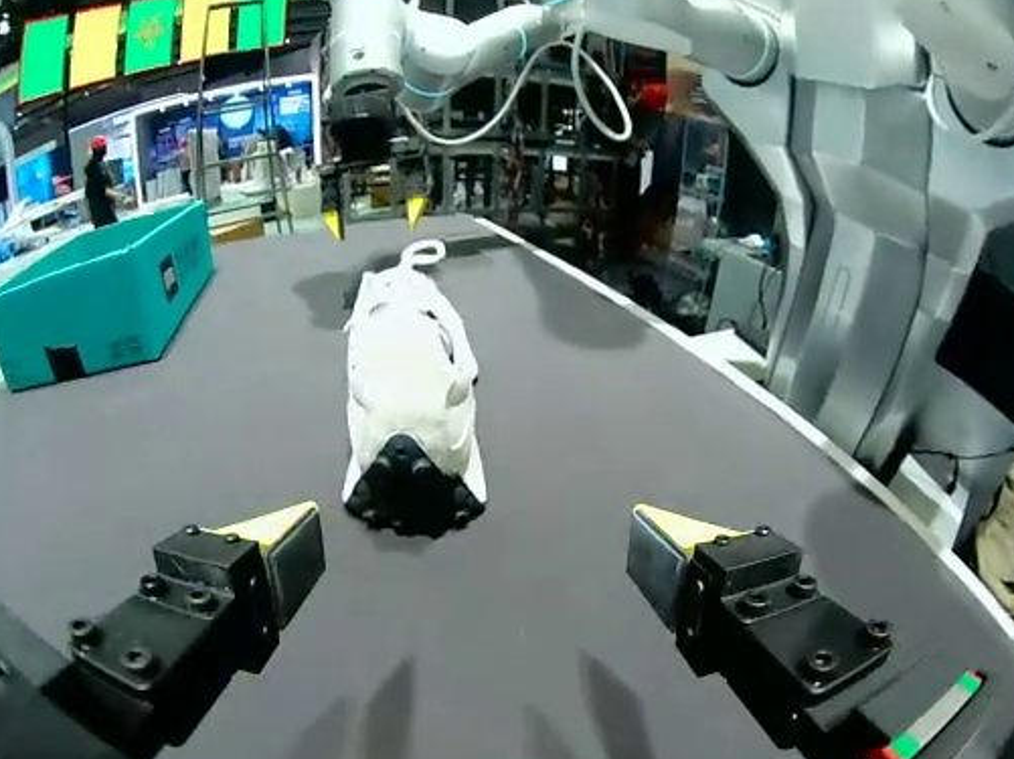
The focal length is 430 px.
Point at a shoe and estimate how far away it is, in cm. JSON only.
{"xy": [413, 482], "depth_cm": 21.4}
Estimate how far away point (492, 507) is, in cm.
26.8
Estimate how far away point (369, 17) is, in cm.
39.6
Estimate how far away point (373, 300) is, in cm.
25.5
